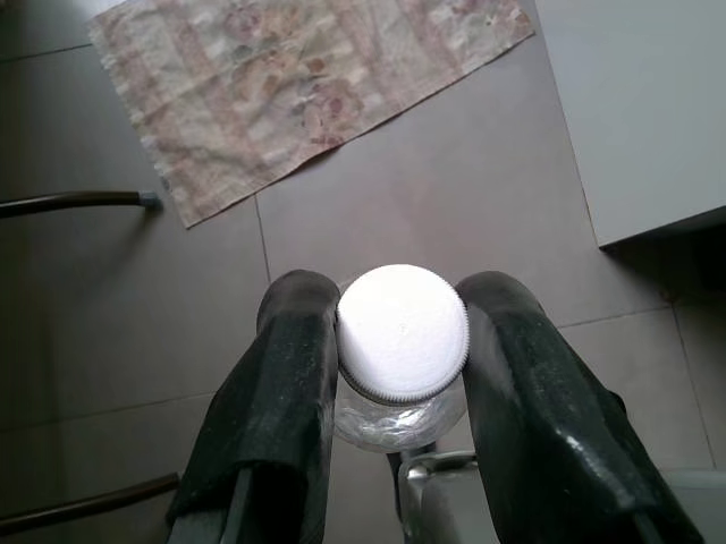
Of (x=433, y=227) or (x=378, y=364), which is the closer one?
(x=378, y=364)

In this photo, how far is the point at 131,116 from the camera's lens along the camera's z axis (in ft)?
2.349

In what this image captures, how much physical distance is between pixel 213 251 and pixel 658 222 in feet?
1.969

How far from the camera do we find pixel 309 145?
2.297 feet

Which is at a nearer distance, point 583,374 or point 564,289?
point 583,374

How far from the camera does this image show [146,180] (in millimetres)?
706

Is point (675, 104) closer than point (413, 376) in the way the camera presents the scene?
No

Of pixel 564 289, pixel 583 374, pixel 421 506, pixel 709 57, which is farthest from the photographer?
pixel 564 289

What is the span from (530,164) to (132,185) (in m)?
0.617

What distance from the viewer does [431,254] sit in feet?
2.236

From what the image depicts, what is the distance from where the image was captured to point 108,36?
73.1 cm

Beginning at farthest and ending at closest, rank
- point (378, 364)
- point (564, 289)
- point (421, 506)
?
1. point (564, 289)
2. point (421, 506)
3. point (378, 364)

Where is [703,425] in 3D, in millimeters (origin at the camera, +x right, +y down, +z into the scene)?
(484, 218, 656)

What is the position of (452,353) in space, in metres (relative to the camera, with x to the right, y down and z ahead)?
(0.016, 0.015, 0.086)

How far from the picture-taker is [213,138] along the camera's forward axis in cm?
70.6

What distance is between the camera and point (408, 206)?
0.689 m

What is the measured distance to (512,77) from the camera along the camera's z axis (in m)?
0.703

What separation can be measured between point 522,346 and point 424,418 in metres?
0.043

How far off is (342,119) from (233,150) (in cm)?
17.5

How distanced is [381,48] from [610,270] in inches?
19.22

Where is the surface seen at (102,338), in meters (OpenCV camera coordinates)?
(-0.422, 0.101, 0.718)

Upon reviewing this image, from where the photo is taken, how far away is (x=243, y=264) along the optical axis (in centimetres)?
68.9
